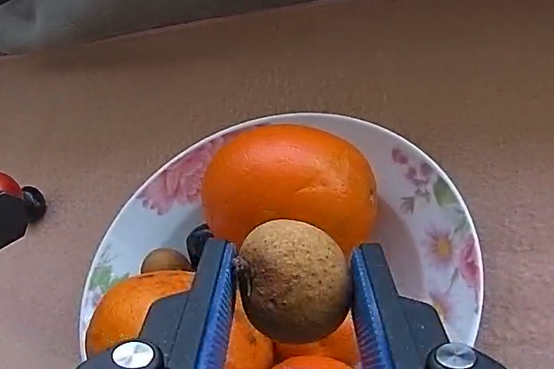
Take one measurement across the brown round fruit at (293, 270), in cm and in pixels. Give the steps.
True size ≈ 2.9 cm
Edge pixels: (288, 220), (302, 344)
Size in pixels = √((302 - 288)² + (344 - 220)²) = 125 px
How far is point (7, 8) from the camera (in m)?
0.41
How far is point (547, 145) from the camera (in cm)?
23.1
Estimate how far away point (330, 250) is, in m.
0.12
